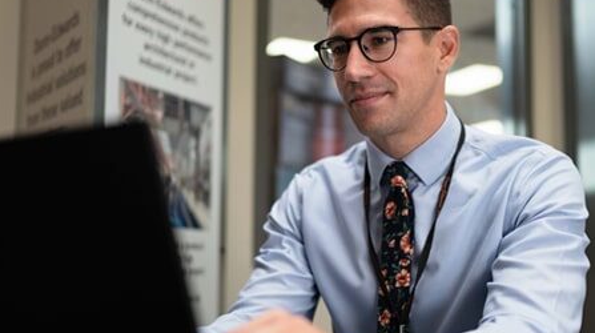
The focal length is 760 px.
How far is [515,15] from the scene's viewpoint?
125 inches

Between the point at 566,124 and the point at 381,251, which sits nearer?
the point at 381,251

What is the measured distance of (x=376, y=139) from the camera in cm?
145

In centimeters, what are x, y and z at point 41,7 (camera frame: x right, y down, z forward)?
(-68, -42, 206)

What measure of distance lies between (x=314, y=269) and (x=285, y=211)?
147mm

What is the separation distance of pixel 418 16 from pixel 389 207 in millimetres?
385

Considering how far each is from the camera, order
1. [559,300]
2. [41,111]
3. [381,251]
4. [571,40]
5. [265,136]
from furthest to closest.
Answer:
[571,40], [265,136], [41,111], [381,251], [559,300]

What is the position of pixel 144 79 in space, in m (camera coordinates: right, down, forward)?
(-0.40, -0.23, 1.99)

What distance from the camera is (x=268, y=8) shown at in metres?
2.54

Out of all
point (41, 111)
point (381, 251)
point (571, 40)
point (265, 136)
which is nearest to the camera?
point (381, 251)

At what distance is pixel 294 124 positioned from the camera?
2566 mm

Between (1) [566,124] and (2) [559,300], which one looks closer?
(2) [559,300]

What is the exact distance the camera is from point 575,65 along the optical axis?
2971mm

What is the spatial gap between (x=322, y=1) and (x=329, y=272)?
539 millimetres

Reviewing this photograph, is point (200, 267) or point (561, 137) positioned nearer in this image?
point (200, 267)

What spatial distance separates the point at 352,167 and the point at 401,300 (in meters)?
0.36

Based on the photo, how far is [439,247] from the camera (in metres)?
1.32

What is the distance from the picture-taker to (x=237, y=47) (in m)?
2.45

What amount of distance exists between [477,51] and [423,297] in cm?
195

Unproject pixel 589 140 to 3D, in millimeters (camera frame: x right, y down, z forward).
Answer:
(1103, -98, 2847)

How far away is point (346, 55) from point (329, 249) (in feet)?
1.20

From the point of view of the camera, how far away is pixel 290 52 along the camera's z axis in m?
2.59

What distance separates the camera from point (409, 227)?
1.33 metres
